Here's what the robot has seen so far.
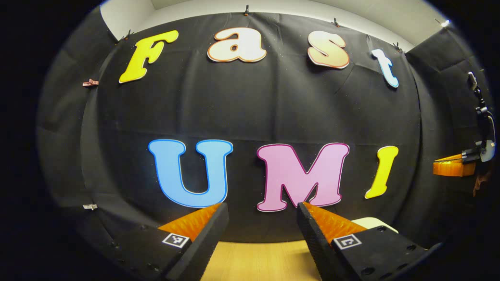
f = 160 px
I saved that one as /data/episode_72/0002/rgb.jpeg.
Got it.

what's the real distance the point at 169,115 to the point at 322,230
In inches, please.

22.2

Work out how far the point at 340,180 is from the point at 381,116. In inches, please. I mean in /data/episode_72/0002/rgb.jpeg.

14.6

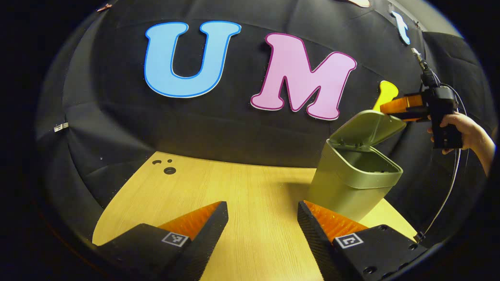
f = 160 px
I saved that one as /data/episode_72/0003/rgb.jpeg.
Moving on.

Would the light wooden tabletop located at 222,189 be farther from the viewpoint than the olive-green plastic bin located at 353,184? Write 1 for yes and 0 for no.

1

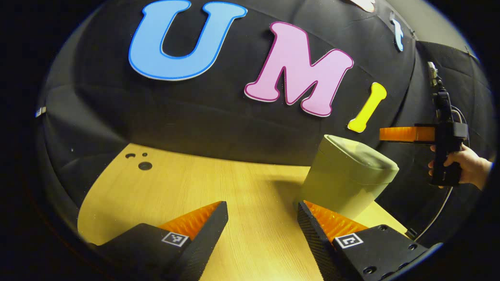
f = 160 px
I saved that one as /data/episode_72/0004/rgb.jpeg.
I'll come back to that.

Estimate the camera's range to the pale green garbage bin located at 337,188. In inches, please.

11.6

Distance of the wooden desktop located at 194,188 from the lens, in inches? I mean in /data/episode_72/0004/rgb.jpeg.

16.5

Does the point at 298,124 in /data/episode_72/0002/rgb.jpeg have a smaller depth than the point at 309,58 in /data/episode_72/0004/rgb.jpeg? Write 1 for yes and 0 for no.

0

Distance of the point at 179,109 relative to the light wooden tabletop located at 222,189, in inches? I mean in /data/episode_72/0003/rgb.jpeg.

13.6

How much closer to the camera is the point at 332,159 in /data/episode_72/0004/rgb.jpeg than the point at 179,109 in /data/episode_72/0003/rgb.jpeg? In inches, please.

5.9

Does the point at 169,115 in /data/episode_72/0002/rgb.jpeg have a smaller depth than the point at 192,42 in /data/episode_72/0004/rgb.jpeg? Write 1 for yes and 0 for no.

0

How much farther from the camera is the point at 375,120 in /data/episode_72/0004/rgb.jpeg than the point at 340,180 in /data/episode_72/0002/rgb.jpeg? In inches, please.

3.7

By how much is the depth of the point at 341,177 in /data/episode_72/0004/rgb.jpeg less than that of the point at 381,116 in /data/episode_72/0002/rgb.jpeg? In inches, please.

7.5

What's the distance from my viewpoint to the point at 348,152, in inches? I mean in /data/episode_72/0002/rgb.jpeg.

19.8

